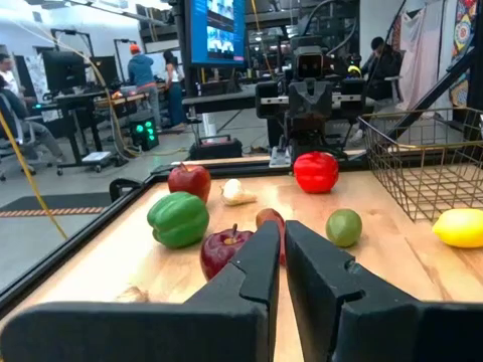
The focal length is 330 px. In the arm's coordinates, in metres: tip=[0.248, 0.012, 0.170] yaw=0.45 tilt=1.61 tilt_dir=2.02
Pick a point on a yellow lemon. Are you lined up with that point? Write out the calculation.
Yellow lemon: at (465, 227)
Going straight down, the gripper lands: below the image
Error right in the image ≈ 0.241 m
Error up in the image ≈ 0.271 m
Image right, in the arm's axes = (cos(yaw), sin(yaw)) = (cos(0.45), sin(0.45)) = (0.900, 0.435)
Image up, in the arm's axes = (-sin(yaw), cos(yaw)) = (-0.435, 0.900)
Move = error right × image right + error up × image up = 0.241 × (0.900, 0.435) + 0.271 × (-0.435, 0.900) = (0.099, 0.349) m
New position = tip + move = (0.248, 0.012) + (0.099, 0.349) = (0.347, 0.361) m
Length of the move = √(0.099² + 0.349²) = 0.363 m
Lined up (within 0.02 m)? 0.363 ≥ 0.02, so no
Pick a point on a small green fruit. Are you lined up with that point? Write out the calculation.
Small green fruit: at (342, 224)
Going straight down, the gripper lands: below the image
Error right in the image ≈ 0.095 m
Error up in the image ≈ 0.304 m
Image right, in the arm's axes = (cos(yaw), sin(yaw)) = (cos(0.45), sin(0.45)) = (0.900, 0.435)
Image up, in the arm's axes = (-sin(yaw), cos(yaw)) = (-0.435, 0.900)
Move = error right × image right + error up × image up = 0.095 × (0.900, 0.435) + 0.304 × (-0.435, 0.900) = (-0.047, 0.315) m
New position = tip + move = (0.248, 0.012) + (-0.047, 0.315) = (0.201, 0.327) m
Length of the move = √((-0.047)² + 0.315²) = 0.318 m
Lined up (within 0.02 m)? 0.318 ≥ 0.02, so no
